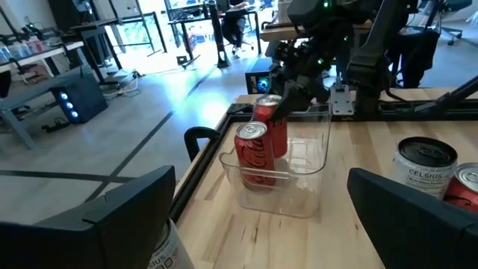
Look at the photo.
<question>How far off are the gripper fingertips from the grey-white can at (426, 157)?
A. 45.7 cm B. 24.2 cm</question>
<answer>B</answer>
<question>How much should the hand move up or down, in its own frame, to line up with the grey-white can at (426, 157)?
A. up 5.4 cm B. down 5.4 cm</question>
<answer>B</answer>
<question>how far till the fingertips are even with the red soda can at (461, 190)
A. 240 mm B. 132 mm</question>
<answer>B</answer>
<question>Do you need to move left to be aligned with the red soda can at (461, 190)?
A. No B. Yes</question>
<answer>A</answer>
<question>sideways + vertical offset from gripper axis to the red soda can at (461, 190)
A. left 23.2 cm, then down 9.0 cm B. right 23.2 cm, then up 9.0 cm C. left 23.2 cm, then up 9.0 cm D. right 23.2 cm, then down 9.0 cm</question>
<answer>D</answer>
